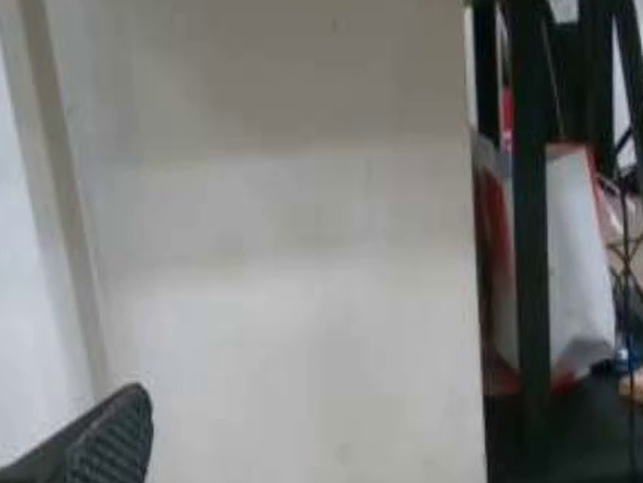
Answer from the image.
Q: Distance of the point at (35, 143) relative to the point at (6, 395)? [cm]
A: About 30.5 cm apart.
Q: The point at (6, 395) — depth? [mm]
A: The camera is 923 mm from the point at (6, 395).
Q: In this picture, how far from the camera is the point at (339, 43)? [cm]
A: Around 79.3 cm.
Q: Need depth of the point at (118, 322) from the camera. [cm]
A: Somewhere near 87.4 cm.
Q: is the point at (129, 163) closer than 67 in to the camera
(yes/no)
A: Yes
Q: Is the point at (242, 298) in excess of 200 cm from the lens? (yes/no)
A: No
